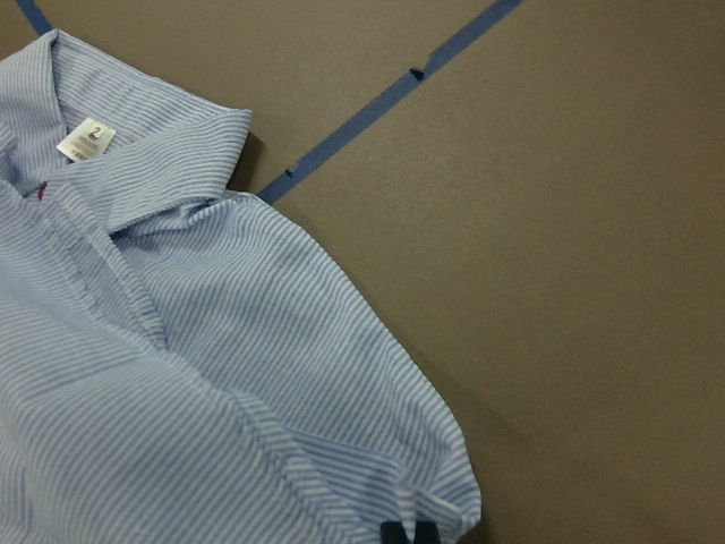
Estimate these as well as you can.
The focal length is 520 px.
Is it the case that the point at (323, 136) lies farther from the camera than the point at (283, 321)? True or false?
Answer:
True
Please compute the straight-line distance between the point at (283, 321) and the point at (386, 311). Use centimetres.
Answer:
4 centimeters
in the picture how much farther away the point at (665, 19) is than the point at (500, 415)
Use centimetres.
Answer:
4 centimeters
